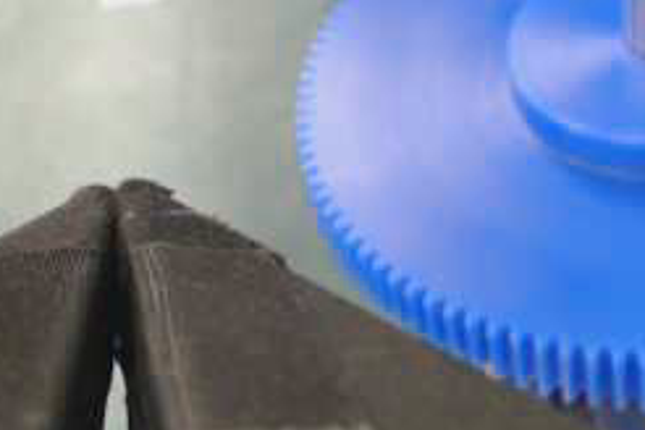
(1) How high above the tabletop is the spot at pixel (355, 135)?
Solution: 54 millimeters.
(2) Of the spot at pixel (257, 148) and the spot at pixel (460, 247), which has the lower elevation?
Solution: The spot at pixel (257, 148).
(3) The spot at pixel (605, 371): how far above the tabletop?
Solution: 47 millimeters.
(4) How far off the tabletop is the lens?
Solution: 308 millimeters.
